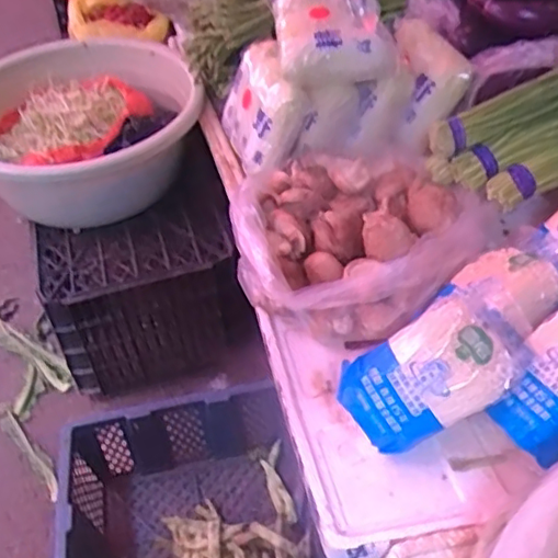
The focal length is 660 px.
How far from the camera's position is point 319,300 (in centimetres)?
76.0

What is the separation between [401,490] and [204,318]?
0.560 metres

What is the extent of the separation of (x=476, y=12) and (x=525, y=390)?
62.8 cm

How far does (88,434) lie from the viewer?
993 mm

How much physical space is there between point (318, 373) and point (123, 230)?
20.69 inches

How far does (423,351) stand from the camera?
0.630 meters

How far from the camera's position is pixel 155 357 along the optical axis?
1.157 metres

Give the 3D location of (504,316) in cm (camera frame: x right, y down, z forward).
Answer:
(22.4, 3.7, 66.7)

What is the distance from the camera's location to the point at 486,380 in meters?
0.615

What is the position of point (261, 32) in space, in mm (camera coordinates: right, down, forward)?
(-28, -393, 1063)

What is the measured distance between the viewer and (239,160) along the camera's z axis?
3.295 feet

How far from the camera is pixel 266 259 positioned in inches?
30.88

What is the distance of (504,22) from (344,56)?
11.16 inches

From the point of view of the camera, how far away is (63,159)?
1.044 m

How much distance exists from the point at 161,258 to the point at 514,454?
0.604m

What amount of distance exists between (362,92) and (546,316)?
0.443m

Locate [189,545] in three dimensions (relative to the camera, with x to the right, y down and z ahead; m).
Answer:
(-0.125, 0.371, 0.913)

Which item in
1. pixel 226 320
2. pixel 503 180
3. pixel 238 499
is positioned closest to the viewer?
pixel 503 180

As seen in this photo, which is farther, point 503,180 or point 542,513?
point 503,180

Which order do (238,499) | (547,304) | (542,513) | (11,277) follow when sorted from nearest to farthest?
1. (542,513)
2. (547,304)
3. (238,499)
4. (11,277)

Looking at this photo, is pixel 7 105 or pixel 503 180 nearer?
pixel 503 180

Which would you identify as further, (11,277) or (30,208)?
(11,277)

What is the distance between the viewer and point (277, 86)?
37.34 inches
